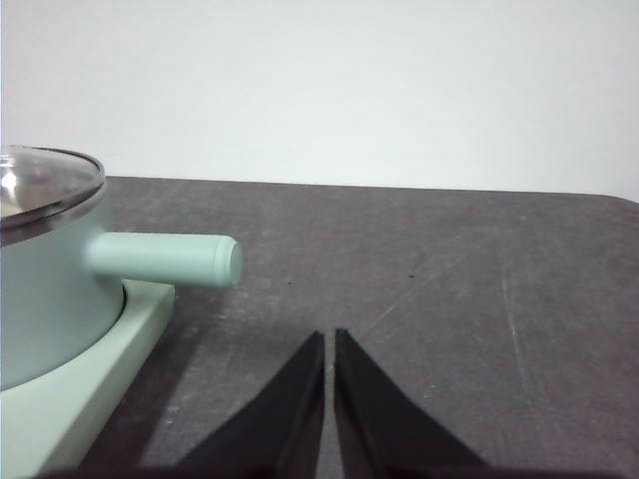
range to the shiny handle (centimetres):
25
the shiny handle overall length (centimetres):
9
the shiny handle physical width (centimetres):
3
